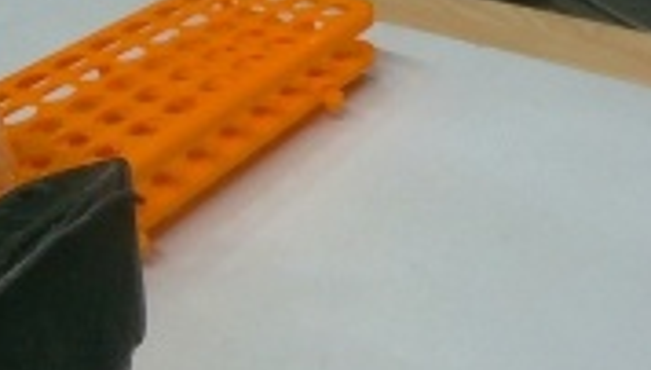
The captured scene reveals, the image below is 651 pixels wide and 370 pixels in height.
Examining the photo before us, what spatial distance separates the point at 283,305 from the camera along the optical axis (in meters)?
0.34

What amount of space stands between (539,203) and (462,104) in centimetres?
9.5

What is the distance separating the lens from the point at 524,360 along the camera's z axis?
295 mm

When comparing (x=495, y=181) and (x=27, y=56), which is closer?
(x=495, y=181)

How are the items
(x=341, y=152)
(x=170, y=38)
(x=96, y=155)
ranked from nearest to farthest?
(x=96, y=155) < (x=341, y=152) < (x=170, y=38)

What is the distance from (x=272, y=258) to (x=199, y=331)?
47mm

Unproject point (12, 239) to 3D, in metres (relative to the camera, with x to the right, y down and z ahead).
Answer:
(-0.027, 0.005, 0.075)

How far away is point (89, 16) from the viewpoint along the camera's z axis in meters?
0.60

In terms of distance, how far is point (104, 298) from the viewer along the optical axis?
0.278 ft

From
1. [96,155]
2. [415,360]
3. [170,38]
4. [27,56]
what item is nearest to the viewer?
[415,360]

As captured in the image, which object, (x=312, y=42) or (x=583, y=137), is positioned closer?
(x=583, y=137)

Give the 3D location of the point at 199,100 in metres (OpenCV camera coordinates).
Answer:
(-0.058, -0.040, 0.389)

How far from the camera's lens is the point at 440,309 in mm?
324

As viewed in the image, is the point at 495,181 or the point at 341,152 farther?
the point at 341,152

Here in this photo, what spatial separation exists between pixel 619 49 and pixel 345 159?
0.21 metres

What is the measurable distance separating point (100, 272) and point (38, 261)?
10 mm

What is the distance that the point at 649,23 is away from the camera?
1.73 metres

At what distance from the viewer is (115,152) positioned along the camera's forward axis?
1.217 ft

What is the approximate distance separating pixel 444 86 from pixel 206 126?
0.489 feet

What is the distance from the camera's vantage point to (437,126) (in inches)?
16.76

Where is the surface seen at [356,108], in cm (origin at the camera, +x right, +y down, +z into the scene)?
(1.9, -4.4, 45.3)

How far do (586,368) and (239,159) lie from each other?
0.20 metres

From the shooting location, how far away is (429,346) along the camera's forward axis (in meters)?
0.31
